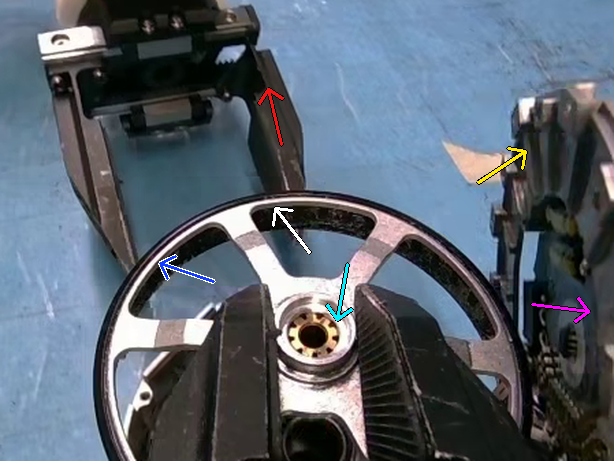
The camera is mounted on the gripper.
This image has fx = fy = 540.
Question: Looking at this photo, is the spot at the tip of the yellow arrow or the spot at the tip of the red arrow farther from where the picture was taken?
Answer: spot at the tip of the red arrow

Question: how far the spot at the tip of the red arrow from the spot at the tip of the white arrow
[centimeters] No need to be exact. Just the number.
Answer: 9

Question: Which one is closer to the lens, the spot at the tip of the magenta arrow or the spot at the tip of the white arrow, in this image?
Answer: spot at the tip of the magenta arrow

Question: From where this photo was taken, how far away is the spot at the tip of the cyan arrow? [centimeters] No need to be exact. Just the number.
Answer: 10

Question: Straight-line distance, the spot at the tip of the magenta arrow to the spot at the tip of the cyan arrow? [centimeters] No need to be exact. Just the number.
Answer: 4

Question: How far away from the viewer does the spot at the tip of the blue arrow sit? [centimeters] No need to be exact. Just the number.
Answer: 12

